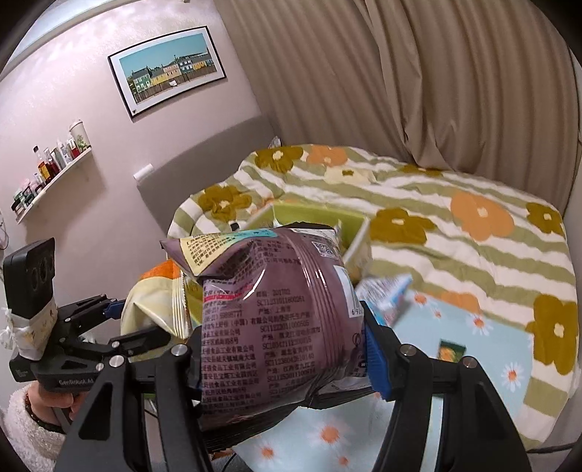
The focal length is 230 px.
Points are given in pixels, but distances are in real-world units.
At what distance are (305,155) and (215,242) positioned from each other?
1.362m

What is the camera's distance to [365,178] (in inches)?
42.55

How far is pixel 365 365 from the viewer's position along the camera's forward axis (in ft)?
0.272

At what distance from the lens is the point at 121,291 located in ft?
4.003

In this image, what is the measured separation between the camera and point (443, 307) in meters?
0.342

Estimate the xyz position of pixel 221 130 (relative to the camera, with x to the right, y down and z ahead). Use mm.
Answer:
(-508, -786, 1483)

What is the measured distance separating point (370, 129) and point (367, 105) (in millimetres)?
170

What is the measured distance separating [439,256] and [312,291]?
2.360 ft

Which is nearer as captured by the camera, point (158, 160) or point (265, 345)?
point (265, 345)

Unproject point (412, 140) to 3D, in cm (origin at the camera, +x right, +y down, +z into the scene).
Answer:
(63.9, -51.2, 99.7)

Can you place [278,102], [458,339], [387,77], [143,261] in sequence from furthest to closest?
[278,102] → [143,261] → [387,77] → [458,339]

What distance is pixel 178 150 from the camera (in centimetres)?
130.0

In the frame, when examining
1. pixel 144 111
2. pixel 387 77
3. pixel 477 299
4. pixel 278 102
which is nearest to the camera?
pixel 477 299

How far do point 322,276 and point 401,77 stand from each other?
1243 millimetres

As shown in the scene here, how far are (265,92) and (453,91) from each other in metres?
1.311

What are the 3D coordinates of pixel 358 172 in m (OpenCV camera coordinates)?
(0.356, -0.336, 1.128)

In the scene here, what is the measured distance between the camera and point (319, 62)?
1.122 metres

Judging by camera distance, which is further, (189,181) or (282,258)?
(189,181)

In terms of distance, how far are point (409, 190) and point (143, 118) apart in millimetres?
1567

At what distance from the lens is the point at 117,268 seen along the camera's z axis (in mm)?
1180

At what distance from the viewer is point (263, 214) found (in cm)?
52.4

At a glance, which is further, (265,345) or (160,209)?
(160,209)

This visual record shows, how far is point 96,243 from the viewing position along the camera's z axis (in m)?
1.039
